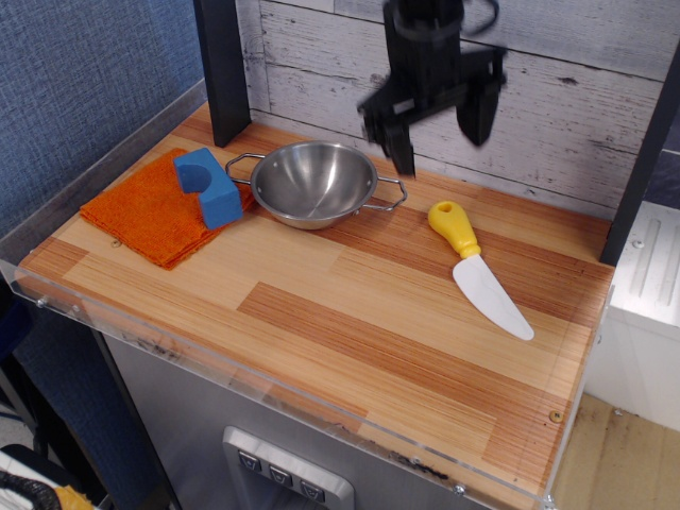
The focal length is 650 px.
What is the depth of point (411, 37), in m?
0.366
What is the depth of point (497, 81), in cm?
42.6
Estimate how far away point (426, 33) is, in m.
0.362
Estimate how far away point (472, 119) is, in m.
0.444
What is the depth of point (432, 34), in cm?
36.1
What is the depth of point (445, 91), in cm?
40.2
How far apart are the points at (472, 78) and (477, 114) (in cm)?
2.4
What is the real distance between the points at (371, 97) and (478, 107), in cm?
7.5
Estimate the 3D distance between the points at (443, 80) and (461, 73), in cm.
1.6
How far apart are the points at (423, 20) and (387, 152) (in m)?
0.107
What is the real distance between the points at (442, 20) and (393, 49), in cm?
5.6
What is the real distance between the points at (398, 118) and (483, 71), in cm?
6.4
